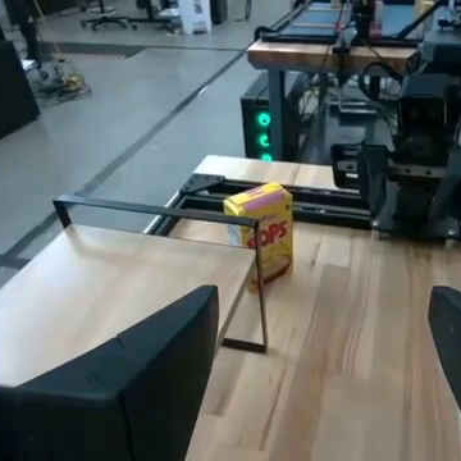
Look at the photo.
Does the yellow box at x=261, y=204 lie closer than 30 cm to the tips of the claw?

no

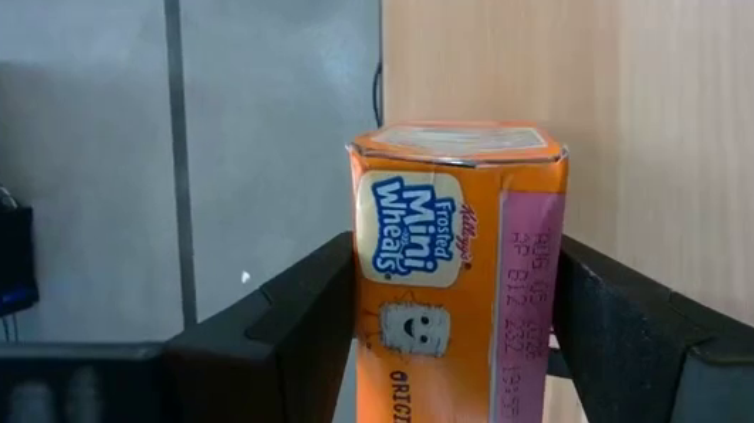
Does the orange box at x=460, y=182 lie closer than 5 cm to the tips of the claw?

yes

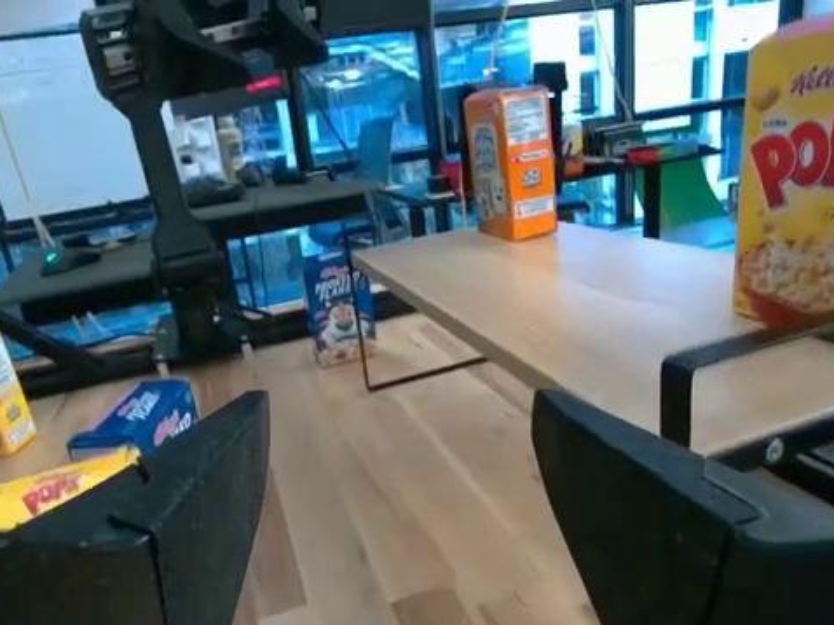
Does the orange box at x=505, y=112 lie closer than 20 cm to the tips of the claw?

no

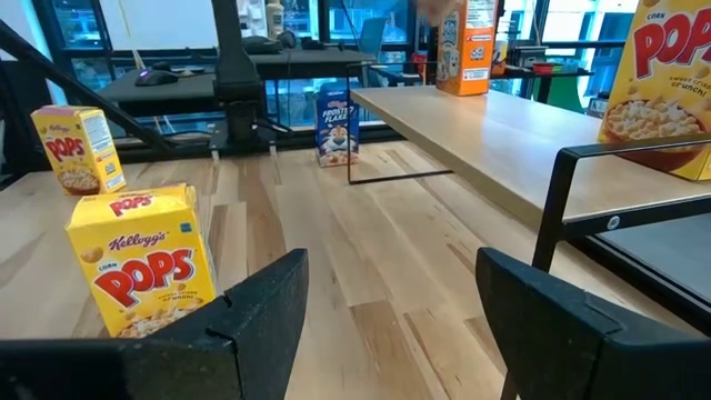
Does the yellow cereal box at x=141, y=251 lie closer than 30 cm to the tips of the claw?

yes

